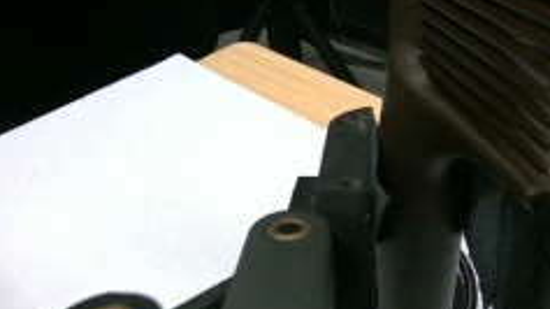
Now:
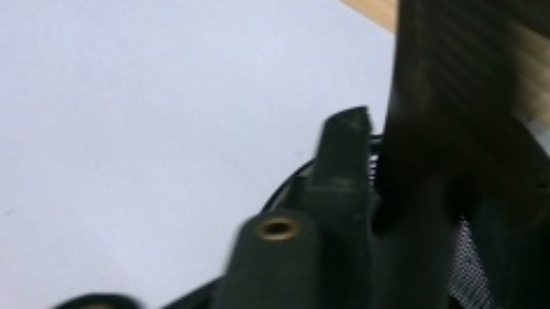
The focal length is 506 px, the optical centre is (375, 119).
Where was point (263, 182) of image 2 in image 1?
hidden
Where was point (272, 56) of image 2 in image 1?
[284, 176]
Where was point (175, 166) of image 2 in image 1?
[222, 258]
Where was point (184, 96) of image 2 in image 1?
[223, 210]
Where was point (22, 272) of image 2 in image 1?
out of view
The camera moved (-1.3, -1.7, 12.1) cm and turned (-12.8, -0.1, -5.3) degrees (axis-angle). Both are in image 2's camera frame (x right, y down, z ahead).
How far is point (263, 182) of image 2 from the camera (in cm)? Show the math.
Match in image 1: hidden, so can't triangulate
Depth ≈ 25.5 cm
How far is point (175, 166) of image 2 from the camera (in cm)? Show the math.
Match in image 1: (222, 258)
Lens distortion: small
Without the rotation = (222, 258) rotated by (12.8, 0.1, 5.3) degrees = (221, 128)
Parallax in x = 221 - 175 = 46 px
Pixels from centre = 221 - 375 = -154 px
Depth = (focal length * move right - pixels from centre * move ahead) / parallax = (506 * (-1.3) - (-154) * 12.1) / 46 = (-657.8 - (-1863.4)) / 46 = 1205.6 / 46 = 26.2 cm
